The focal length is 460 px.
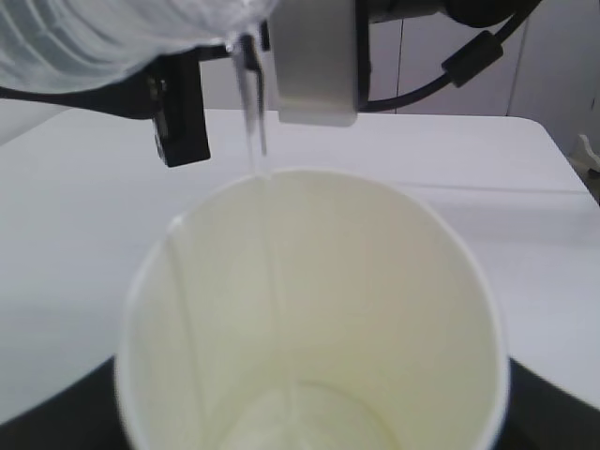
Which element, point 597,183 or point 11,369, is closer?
point 11,369

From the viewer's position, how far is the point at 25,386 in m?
0.24

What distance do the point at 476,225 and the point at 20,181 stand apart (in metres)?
0.42

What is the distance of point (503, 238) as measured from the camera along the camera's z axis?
34.4cm

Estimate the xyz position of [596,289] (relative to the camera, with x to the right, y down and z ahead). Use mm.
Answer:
(187, 50, 294)

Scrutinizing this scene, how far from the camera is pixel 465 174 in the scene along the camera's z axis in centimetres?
43.3

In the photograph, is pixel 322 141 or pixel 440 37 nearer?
pixel 322 141

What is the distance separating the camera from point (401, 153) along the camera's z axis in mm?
480

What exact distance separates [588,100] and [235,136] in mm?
1527

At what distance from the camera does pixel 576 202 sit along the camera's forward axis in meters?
0.39

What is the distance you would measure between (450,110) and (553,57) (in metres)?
0.36

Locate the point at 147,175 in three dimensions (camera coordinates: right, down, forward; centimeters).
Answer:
(-14.8, -3.3, 44.8)

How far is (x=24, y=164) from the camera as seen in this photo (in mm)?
479

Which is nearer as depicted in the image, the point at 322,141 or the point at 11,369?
the point at 11,369

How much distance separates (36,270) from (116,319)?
0.09m

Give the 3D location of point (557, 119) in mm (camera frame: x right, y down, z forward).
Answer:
(891, -313, 1613)

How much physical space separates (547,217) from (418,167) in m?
0.12

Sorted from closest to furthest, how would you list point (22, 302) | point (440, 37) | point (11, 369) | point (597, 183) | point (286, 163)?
point (11, 369) → point (22, 302) → point (286, 163) → point (440, 37) → point (597, 183)

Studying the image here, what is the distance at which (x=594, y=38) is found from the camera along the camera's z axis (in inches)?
57.31

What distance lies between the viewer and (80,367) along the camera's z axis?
0.25 metres

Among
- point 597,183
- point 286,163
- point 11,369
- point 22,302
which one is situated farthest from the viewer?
point 597,183

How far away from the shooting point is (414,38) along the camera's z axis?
1.36 meters

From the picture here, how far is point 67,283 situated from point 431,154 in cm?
35.1
